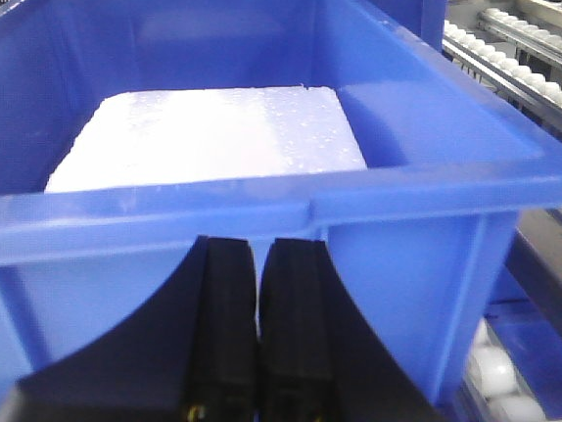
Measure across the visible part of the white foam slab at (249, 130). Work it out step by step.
Real size ≈ 24.6 cm
Endpoints: (73, 144), (348, 123)
Size in pixels = √((348 − 73)² + (144 − 123)²) = 276 px
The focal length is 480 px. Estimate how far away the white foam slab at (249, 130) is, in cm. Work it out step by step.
Distance from the camera = focal length × real size / size in pixels = 480 × 24.6 / 276 = 42.8 cm
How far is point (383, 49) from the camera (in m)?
0.392
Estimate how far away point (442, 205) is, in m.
0.201
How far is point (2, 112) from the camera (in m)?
0.423
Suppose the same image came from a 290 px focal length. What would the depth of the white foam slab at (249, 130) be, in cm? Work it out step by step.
Distance from the camera = focal length × real size / size in pixels = 290 × 24.6 / 276 = 25.8 cm
